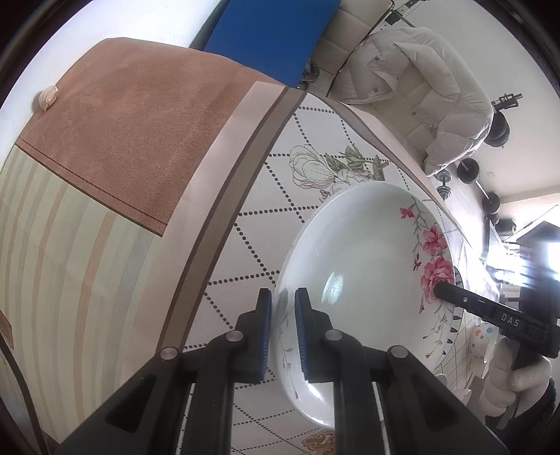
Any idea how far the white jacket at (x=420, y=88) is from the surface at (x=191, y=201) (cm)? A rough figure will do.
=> 79cm.
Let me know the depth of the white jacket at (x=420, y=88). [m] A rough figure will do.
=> 0.48m.
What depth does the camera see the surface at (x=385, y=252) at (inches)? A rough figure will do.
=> 7in.
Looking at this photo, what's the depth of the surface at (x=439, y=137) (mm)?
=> 573mm.
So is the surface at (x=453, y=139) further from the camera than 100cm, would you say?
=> No.
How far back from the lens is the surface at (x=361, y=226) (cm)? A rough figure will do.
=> 16cm.
